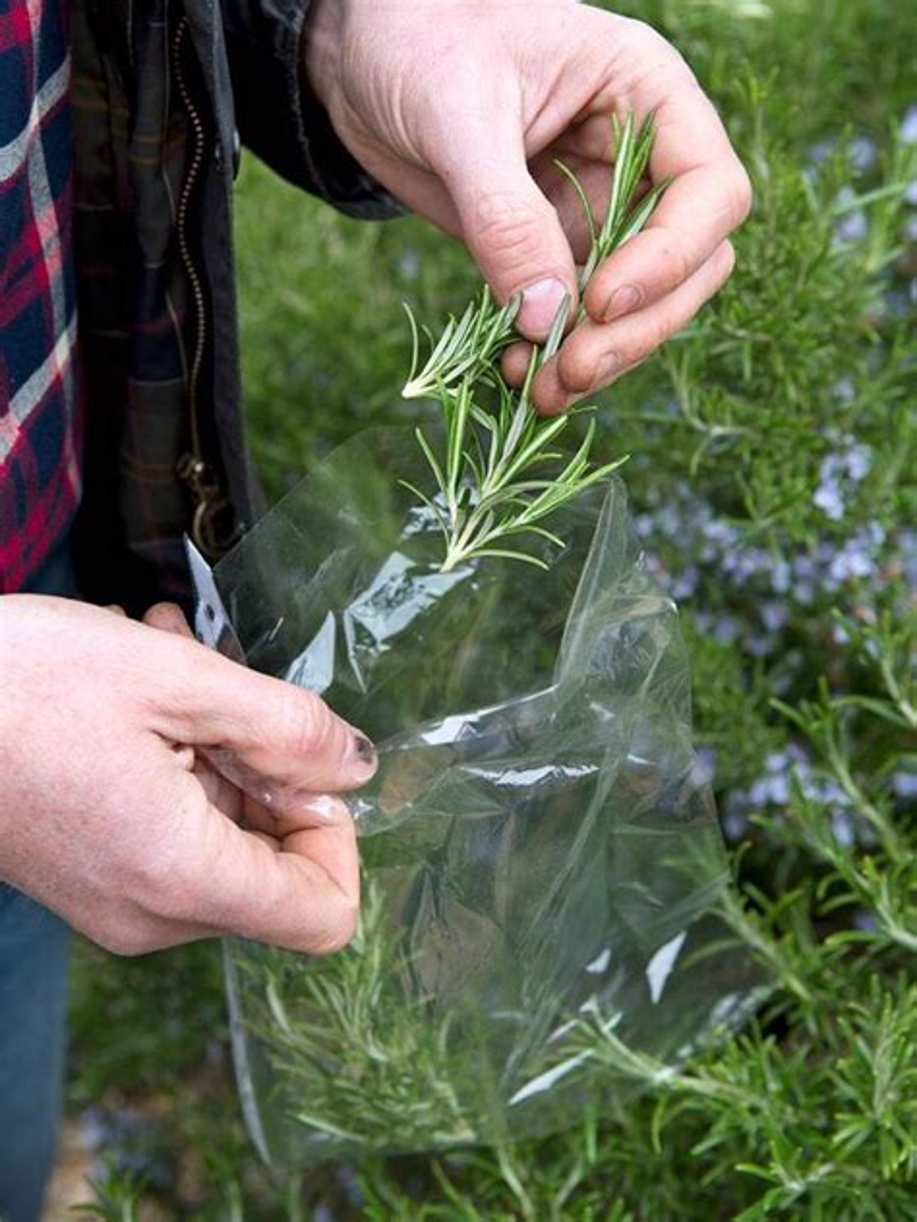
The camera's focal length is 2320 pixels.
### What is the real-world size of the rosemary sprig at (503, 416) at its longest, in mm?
145 millimetres or so.

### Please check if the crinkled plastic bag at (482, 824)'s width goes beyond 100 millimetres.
yes

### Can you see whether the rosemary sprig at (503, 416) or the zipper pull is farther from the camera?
The zipper pull, by depth.

